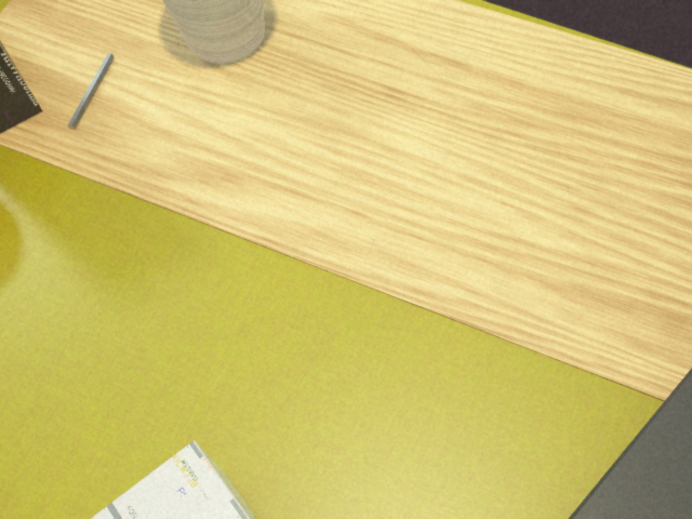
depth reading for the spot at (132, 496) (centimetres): 43.2
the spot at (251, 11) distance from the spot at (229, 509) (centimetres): 35.2
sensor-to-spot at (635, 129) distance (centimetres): 58.9
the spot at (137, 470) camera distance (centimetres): 51.1
